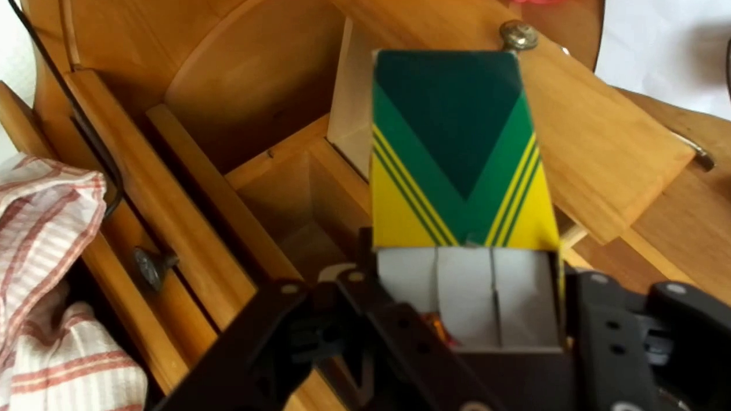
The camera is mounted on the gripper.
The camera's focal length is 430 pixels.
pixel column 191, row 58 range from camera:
0.350 m
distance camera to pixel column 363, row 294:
0.114 m
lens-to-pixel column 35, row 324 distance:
0.226 m
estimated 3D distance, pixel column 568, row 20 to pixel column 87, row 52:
0.384 m
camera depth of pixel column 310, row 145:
0.358 m
